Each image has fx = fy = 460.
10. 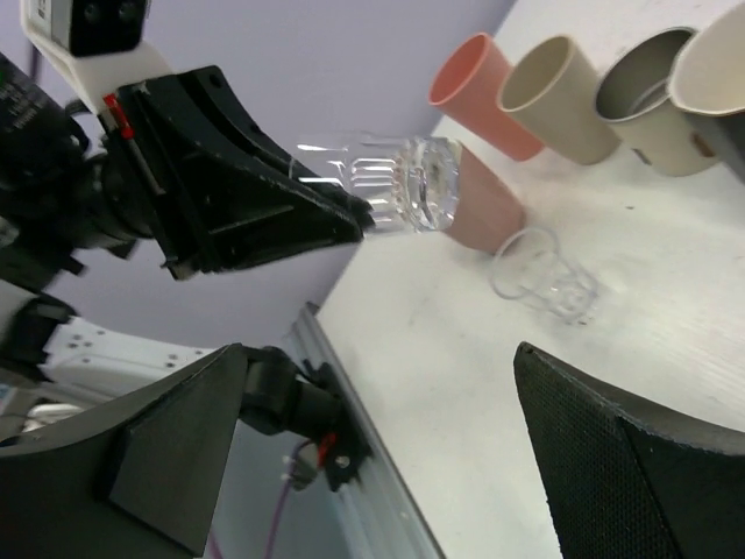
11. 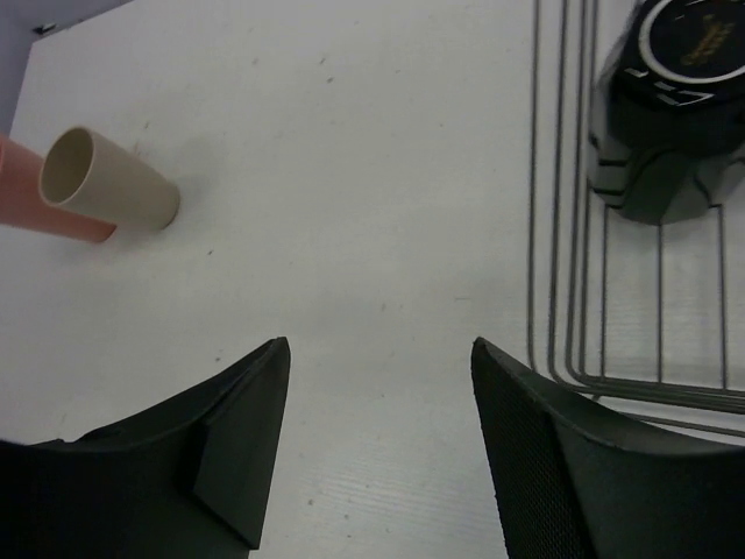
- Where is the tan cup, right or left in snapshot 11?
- Left
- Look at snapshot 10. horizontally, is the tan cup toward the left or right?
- Right
